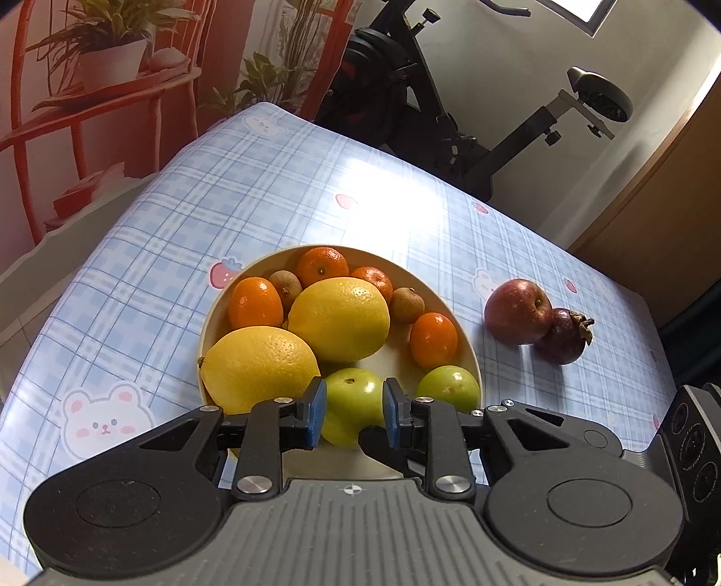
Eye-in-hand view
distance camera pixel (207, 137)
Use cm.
The camera is 34.6cm from pixel (207, 137).
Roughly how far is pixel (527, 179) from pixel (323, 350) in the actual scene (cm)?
Just about 129.6cm.
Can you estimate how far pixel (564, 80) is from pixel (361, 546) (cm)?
Estimated: 137.9cm.
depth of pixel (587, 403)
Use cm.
It's roughly 30.7cm from the lens.
